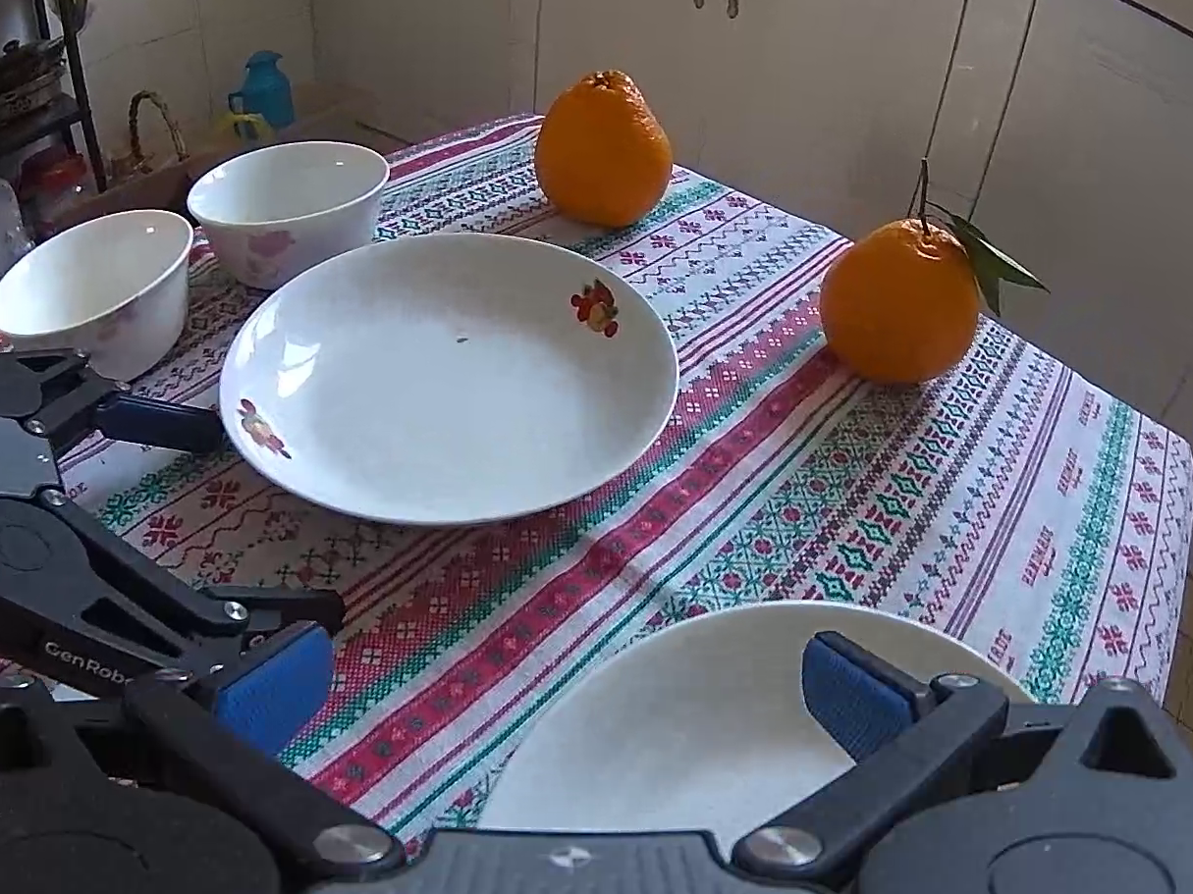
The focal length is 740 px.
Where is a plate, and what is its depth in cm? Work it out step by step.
Pixel: (428, 378)
Endpoints: (221, 379), (677, 379)
Span in the image = 677 − 221 = 456 px
True span ≈ 18.0 cm
Depth = focal length × true span ÷ span in the image = 740 × 18.0 ÷ 456 = 29.2 cm
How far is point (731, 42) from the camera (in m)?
0.964
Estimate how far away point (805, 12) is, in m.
0.855
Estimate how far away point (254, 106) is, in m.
1.473
